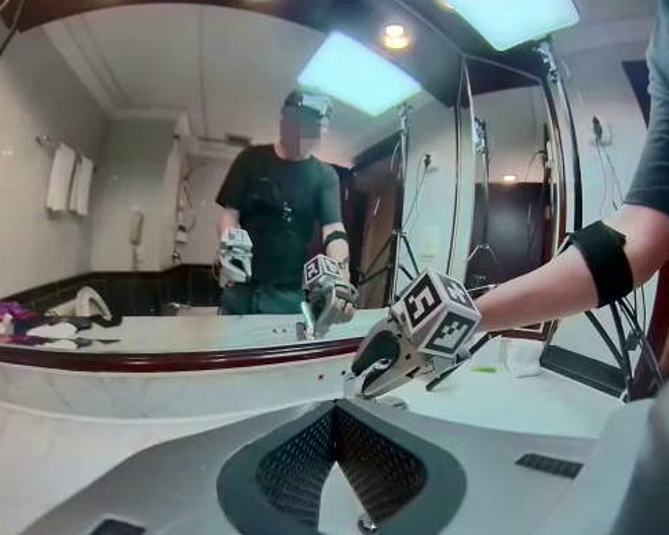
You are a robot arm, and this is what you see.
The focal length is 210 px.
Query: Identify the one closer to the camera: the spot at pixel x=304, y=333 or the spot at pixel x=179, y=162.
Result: The nearer one is the spot at pixel x=304, y=333.
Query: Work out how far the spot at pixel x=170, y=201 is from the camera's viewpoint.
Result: Roughly 1.44 m from the viewpoint.
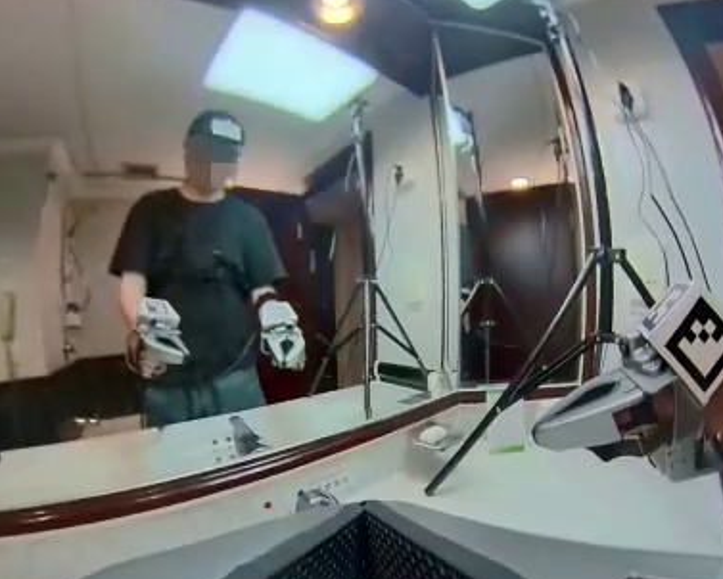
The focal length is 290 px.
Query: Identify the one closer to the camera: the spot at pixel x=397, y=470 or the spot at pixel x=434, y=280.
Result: The nearer one is the spot at pixel x=397, y=470.
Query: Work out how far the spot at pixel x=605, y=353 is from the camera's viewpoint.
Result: Roughly 0.51 m from the viewpoint.
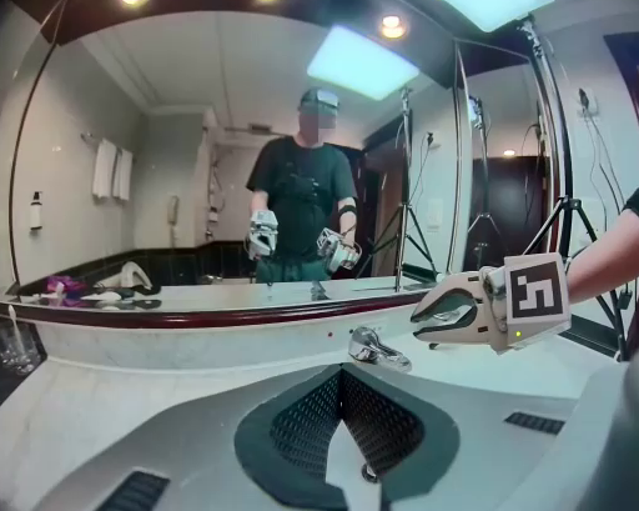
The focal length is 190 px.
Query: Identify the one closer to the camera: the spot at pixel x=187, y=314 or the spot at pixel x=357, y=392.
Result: The nearer one is the spot at pixel x=357, y=392.
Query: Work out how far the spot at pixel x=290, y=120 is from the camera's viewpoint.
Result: Roughly 1.71 m from the viewpoint.
